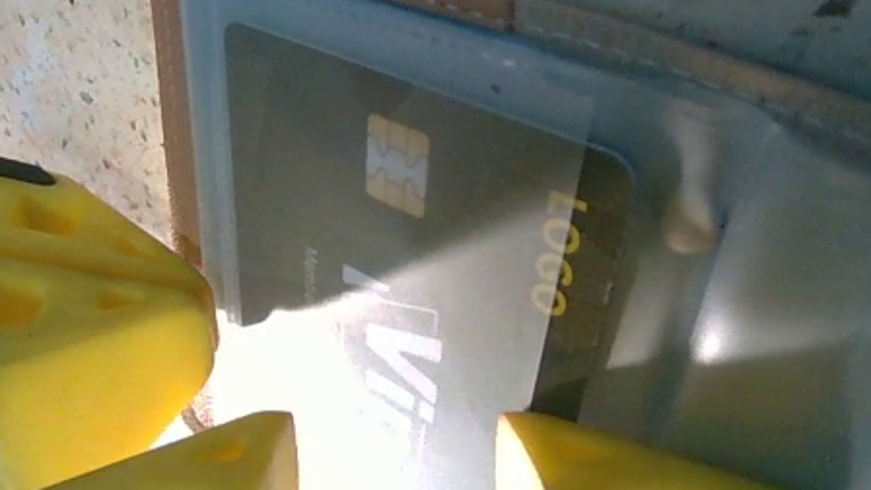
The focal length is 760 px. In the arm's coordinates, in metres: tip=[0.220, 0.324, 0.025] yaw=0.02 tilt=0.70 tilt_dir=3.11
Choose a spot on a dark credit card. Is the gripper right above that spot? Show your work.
Dark credit card: at (405, 236)
Going straight down, the gripper lands at: (446, 407)
Offset right in the picture ~ -0.007 m
Offset up in the picture ~ 0.023 m
Picture right, in the arm's axes = (cos(yaw), sin(yaw)) = (cos(0.02), sin(0.02)) = (1.000, 0.020)
Picture up, in the arm's axes = (-sin(yaw), cos(yaw)) = (-0.020, 1.000)
Move = offset right * picture right + offset up * picture up = -0.007 * (1.000, 0.020) + 0.023 * (-0.020, 1.000) = (-0.007, 0.023) m
New position = tip + move = (0.220, 0.324) + (-0.007, 0.023) = (0.213, 0.347) m
Length of the move = sqrt((-0.007)**2 + 0.023**2) = 0.024 m
Lined up (within 0.02 m)? 0.024 >= 0.02, so no
